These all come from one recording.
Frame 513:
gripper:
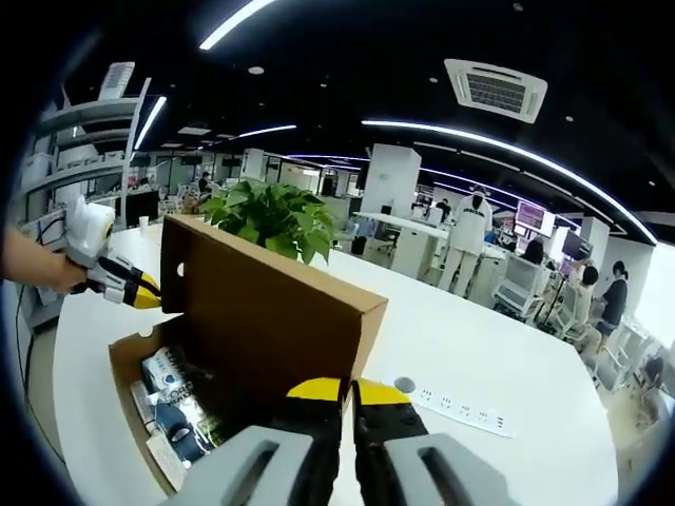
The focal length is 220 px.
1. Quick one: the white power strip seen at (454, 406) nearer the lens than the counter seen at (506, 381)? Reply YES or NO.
YES
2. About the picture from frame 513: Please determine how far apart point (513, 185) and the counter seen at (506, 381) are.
approximately 6.54 metres
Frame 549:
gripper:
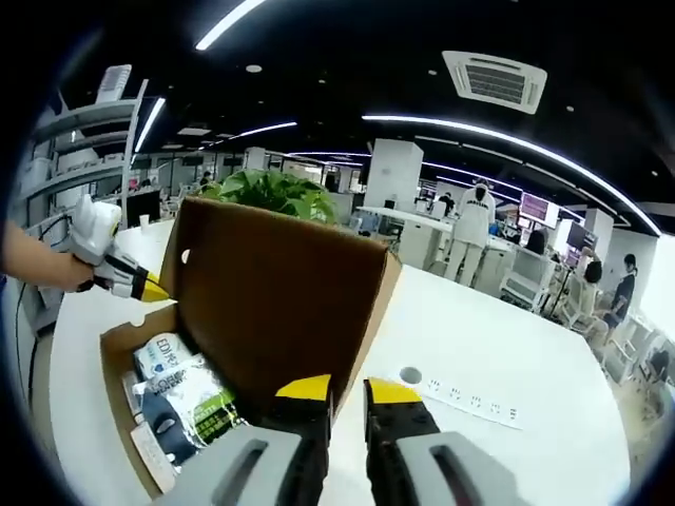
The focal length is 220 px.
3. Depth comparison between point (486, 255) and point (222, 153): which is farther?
point (222, 153)
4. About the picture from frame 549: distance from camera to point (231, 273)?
approximately 0.19 metres
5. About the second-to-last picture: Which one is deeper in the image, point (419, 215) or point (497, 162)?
point (419, 215)
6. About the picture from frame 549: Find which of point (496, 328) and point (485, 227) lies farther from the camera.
point (485, 227)
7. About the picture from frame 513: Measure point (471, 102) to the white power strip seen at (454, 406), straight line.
approximately 2.89 metres
